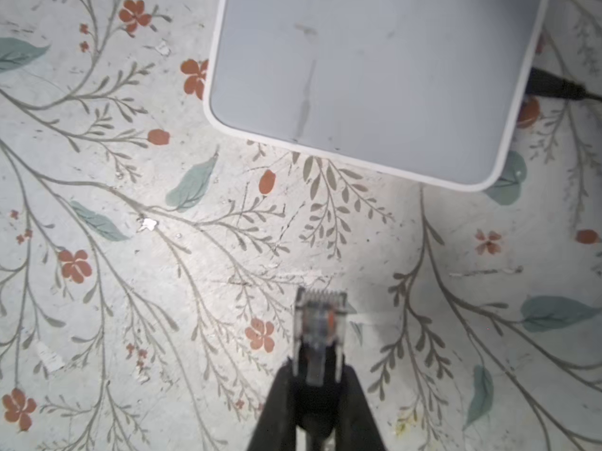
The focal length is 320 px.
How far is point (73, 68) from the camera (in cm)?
13.5
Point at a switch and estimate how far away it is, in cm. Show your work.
Location: (371, 56)
Endpoints: (216, 17), (526, 83)
Size in the image = √((526 - 216)² + (83 - 17)²) = 317 px
Actual size ≈ 10.3 cm
Depth = focal length · actual size / size in the image = 320 · 10.3 / 317 = 10.4 cm
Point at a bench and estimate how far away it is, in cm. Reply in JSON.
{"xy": [25, 219], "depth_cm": 14.3}
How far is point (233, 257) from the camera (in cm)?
13.8
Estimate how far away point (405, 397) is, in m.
0.14
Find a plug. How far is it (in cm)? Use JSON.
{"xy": [320, 322], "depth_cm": 7.3}
